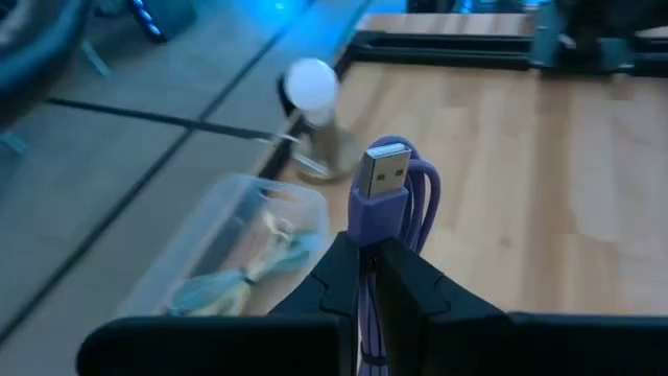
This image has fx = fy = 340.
<question>please estimate depth for the silver USB plug at (385, 168)</question>
<answer>0.09 metres</answer>
<question>Tell me how far into the scene the spot at pixel (68, 227) sits, measured from the camera.</question>
<answer>1.79 metres</answer>
<question>Is it the spot at pixel (268, 81) or the spot at pixel (244, 134) that's farther from the camera?</question>
<answer>the spot at pixel (268, 81)</answer>
